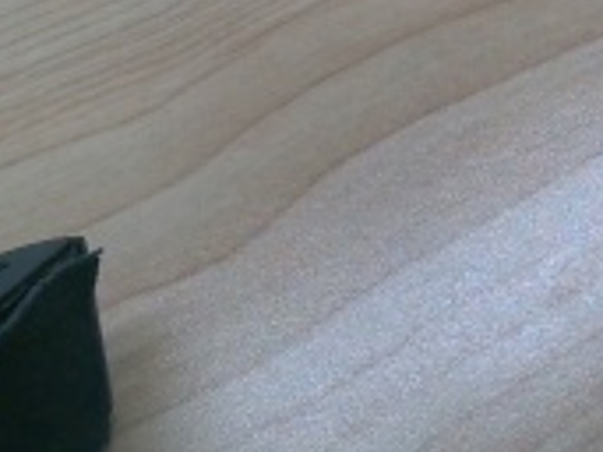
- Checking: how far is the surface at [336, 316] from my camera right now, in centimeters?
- It's about 10.2 centimeters away.
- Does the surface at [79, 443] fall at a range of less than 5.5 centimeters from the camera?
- No.
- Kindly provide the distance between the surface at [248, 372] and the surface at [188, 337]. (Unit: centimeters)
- Around 1.0 centimeters, point to point.
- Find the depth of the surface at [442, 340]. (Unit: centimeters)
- Estimated at 9.9 centimeters.
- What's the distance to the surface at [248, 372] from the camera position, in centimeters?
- About 10.0 centimeters.
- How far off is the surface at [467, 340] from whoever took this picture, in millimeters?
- The depth is 98 millimeters.
